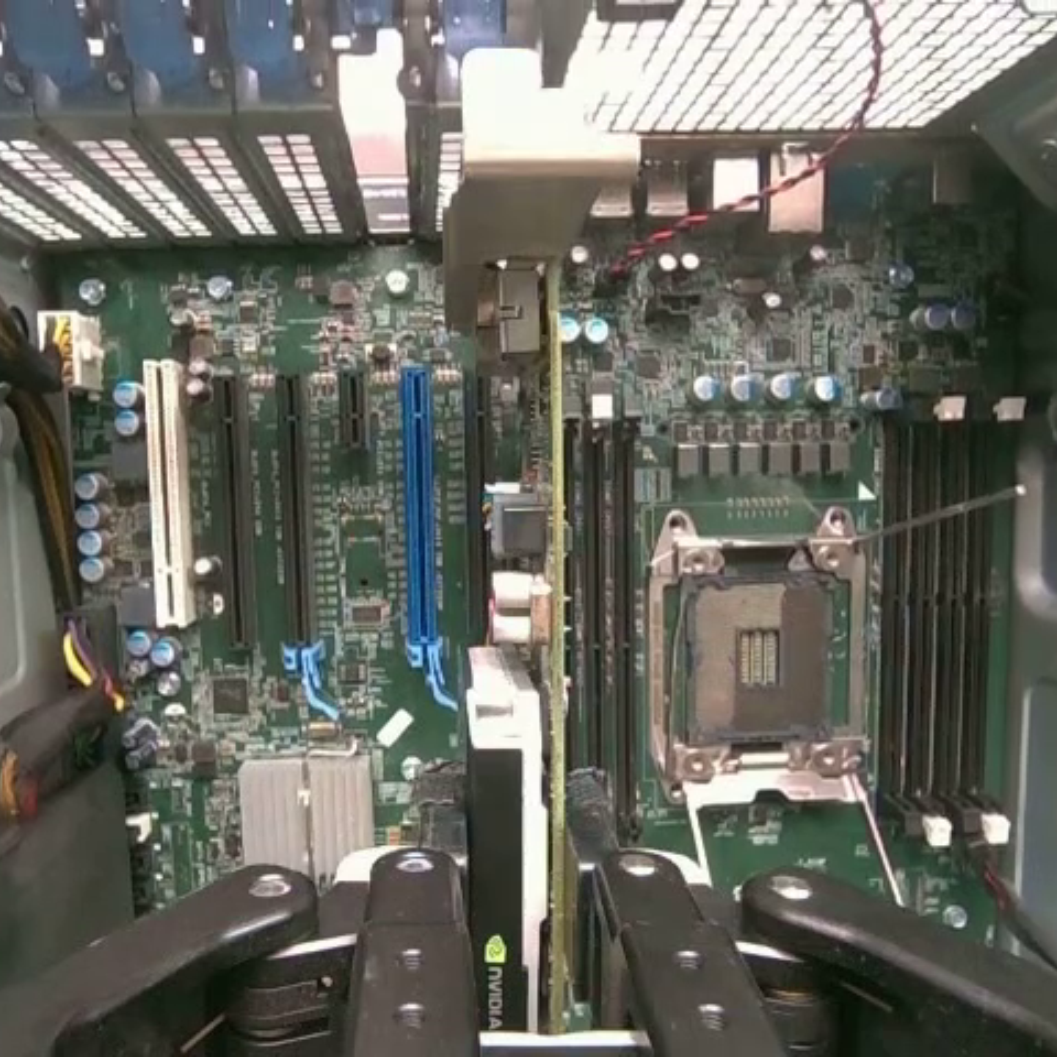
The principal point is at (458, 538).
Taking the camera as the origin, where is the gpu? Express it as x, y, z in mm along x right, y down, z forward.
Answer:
(8, 36, 123)
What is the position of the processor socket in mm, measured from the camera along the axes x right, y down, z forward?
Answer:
(105, 35, 301)
